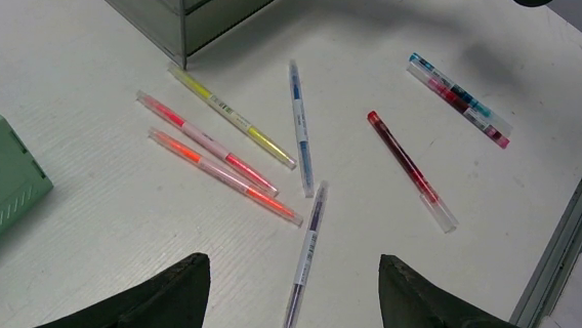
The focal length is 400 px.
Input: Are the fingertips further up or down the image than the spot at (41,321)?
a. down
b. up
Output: b. up
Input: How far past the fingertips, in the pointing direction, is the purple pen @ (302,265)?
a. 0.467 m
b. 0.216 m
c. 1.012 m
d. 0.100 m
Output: d. 0.100 m
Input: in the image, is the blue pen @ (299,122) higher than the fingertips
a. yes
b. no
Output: a. yes
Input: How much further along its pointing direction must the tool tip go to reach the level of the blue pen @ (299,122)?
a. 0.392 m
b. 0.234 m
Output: b. 0.234 m
